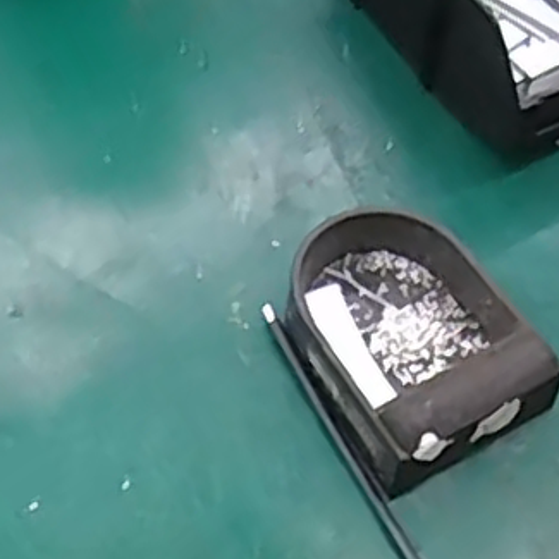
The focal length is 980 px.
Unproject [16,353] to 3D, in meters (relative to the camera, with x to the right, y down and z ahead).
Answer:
(-0.106, 0.029, 0.393)

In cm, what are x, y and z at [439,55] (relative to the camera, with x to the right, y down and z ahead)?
(7.5, -10.5, 45.3)

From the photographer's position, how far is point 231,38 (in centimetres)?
48.9

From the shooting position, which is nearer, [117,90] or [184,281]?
[184,281]

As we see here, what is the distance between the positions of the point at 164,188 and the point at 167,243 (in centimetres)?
2.9

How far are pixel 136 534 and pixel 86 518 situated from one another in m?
0.019

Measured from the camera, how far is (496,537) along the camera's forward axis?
363mm

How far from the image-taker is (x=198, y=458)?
0.373 meters

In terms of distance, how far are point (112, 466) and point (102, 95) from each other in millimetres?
189

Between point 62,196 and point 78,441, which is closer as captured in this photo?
point 78,441

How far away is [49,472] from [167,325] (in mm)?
74

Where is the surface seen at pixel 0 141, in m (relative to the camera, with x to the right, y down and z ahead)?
(-0.131, -0.064, 0.450)

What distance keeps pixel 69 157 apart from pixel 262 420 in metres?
0.156

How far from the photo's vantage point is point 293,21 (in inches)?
19.50

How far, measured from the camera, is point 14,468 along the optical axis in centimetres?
36.7

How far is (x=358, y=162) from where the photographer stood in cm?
45.3

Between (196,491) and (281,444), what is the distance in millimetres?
36

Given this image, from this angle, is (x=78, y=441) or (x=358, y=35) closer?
(x=78, y=441)

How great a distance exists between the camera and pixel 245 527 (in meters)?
0.359

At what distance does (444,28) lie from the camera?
438 mm

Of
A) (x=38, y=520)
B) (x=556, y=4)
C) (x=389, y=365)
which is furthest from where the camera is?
(x=556, y=4)

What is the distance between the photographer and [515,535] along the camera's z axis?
0.364m

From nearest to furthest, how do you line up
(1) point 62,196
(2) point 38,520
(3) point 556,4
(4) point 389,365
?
(2) point 38,520 → (4) point 389,365 → (1) point 62,196 → (3) point 556,4
